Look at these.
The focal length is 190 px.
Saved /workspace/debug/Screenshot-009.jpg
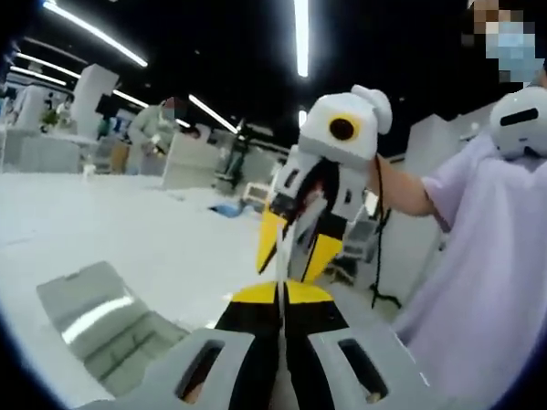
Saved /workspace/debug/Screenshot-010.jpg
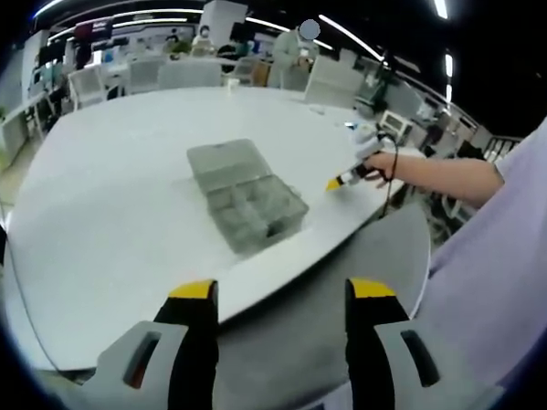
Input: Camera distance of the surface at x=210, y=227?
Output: Approx. 0.35 metres.
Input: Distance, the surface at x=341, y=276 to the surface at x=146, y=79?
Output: Approx. 2.30 metres.
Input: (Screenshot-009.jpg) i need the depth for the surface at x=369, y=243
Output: Approx. 2.31 metres.
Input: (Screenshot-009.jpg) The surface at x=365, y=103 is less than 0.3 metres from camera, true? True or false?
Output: True.
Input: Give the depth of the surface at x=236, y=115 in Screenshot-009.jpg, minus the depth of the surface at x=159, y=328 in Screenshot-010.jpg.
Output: 5.11 metres.
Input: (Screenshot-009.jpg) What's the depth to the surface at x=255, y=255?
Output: Approx. 0.69 metres.
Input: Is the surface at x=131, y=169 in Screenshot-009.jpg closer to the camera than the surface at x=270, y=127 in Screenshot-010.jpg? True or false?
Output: False.
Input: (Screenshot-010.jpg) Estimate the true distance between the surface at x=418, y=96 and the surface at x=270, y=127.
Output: Approx. 5.72 metres.
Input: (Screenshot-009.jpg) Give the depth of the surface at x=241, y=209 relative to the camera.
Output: Approx. 1.23 metres.
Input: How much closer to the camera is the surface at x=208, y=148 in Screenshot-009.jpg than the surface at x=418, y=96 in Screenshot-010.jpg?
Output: 2.21 metres.
